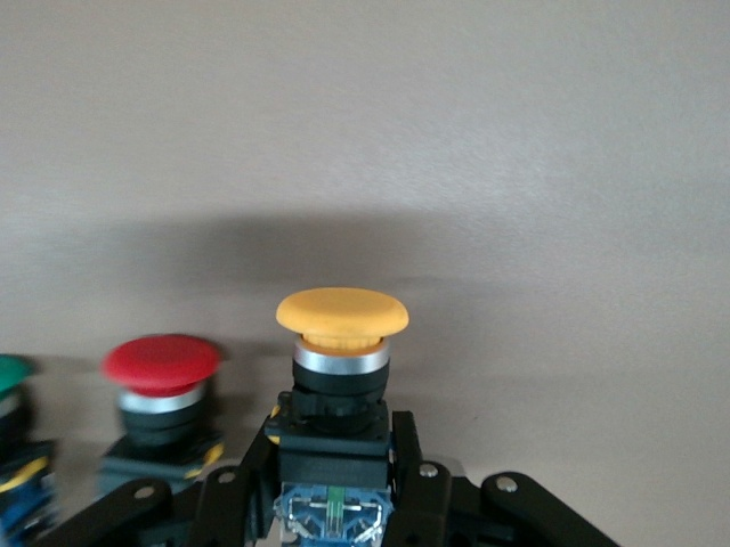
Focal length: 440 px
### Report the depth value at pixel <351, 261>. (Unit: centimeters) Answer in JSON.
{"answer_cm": 17.3}

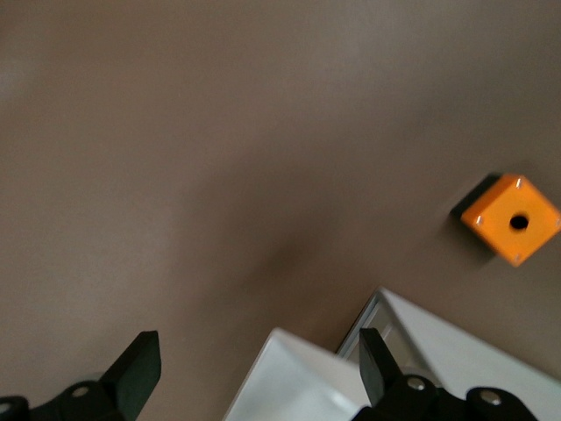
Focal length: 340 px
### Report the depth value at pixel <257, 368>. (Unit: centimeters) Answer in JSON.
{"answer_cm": 26.2}

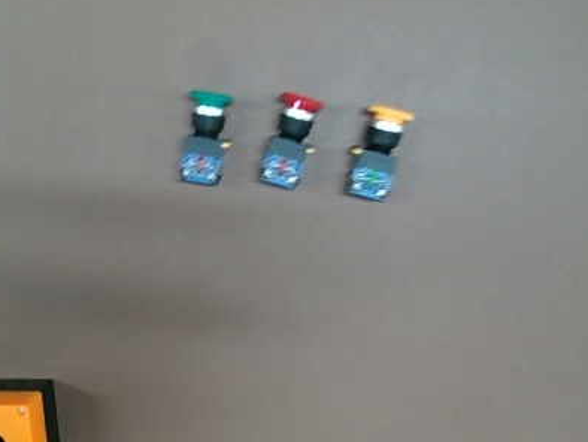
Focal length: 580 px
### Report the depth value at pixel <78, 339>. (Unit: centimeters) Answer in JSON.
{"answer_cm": 54.8}

